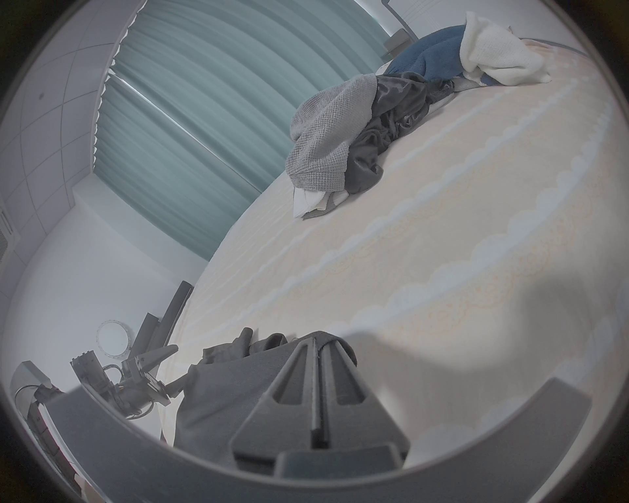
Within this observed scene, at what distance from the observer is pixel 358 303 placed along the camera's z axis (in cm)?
11.6

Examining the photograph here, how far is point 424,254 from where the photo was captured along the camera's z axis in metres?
0.100

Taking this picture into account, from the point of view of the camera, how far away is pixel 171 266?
6.421 feet

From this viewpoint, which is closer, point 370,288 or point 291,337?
point 370,288

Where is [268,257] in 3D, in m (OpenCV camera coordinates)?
(-0.081, 0.009, 0.297)

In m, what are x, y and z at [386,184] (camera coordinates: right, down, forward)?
(0.081, -0.075, 0.173)

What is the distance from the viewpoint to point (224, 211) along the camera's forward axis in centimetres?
175.7

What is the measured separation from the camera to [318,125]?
0.170 meters

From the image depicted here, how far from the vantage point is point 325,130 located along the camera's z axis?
0.552 feet

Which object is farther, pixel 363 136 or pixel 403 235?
pixel 363 136

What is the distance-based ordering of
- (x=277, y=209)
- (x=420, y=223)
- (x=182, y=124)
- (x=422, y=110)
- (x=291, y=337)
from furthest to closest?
(x=182, y=124), (x=277, y=209), (x=422, y=110), (x=291, y=337), (x=420, y=223)

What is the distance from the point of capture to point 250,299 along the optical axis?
0.253 metres

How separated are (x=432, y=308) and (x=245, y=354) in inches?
6.93

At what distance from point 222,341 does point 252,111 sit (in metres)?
1.534

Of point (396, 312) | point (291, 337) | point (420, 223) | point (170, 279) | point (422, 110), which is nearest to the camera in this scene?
point (396, 312)

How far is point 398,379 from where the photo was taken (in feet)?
0.227

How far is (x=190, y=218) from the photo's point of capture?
182.9 centimetres

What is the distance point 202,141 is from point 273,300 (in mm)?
1744

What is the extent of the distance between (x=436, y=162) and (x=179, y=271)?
110.51 inches

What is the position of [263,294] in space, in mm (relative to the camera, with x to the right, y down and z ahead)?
(-70, 60, 229)

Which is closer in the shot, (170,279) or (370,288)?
(370,288)

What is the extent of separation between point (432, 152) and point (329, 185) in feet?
0.401

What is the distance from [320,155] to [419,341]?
19.1cm
